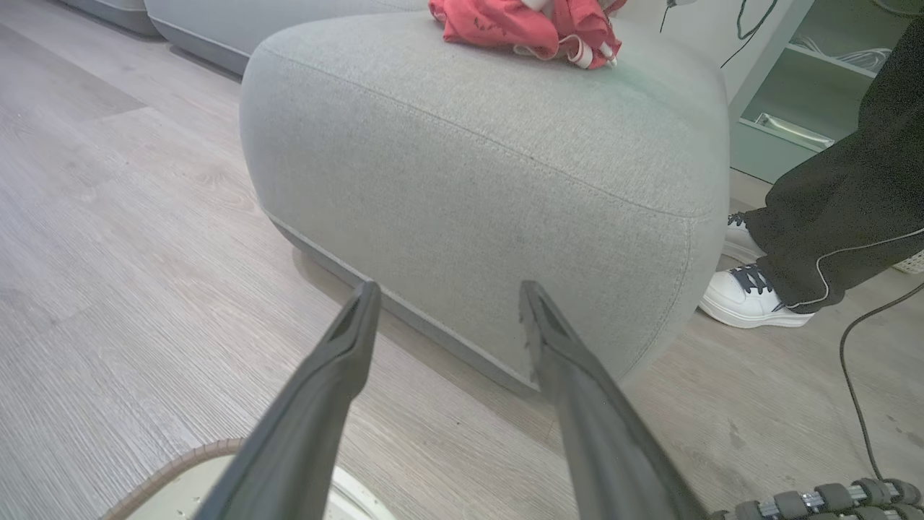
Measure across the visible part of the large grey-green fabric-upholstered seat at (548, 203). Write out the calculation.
True span ≈ 53.6 cm
Opposite edges: (255, 189), (726, 213)
Span in the image = √((726 - 255)² + (213 - 189)²) = 472 px
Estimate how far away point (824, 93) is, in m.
1.157
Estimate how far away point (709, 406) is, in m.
0.533
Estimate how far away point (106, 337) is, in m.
0.446
